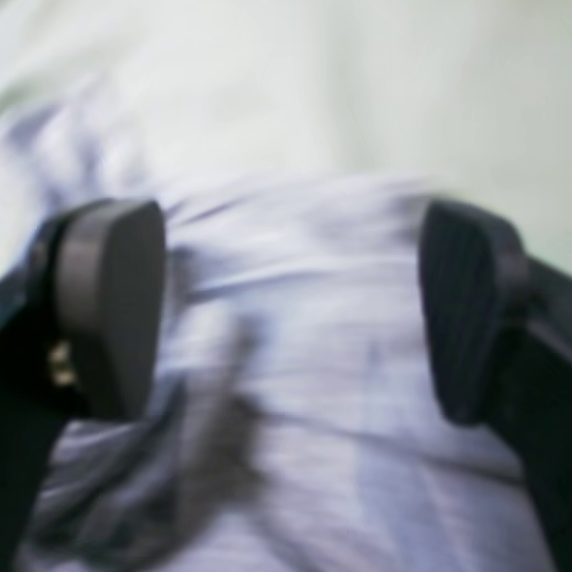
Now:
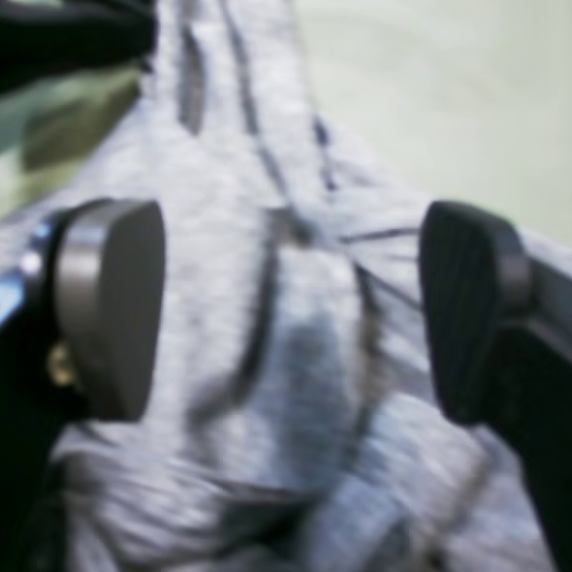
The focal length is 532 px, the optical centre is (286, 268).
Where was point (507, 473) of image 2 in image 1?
[268, 325]
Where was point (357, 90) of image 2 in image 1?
[177, 132]
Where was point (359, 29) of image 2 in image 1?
[172, 93]
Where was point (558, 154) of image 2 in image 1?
[302, 111]
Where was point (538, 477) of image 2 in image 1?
on the gripper
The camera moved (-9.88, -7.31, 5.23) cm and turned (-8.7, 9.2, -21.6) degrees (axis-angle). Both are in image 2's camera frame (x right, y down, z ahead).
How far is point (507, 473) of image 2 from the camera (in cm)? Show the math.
Match in image 1: (268, 325)
Lens distortion: small
With the camera's turn undone = (268, 325) rotated by (8.7, -9.2, 21.6) degrees = (178, 219)
Shift in x = 178 − 507 = -329 px
Pixels from centre = 178 − 286 = -108 px
Depth = (focal length × move right − pixels from centre × move ahead) / shift = (532 × (-9.88) − (-108) × 5.23) / (-329) = (-5256.16 − (-564.84)) / (-329) = -4691.32 / (-329) = 14.3 cm
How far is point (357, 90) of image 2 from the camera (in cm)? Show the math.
Match in image 1: (177, 132)
Lens distortion: small
With the camera's turn undone = (177, 132) rotated by (8.7, -9.2, 21.6) degrees = (158, -15)
Shift in x = 158 − 357 = -199 px
Pixels from centre = 158 − 286 = -128 px
Depth = (focal length × move right − pixels from centre × move ahead) / shift = (532 × (-9.88) − (-128) × 5.23) / (-199) = (-5256.16 − (-669.44)) / (-199) = -4586.72 / (-199) = 23.0 cm
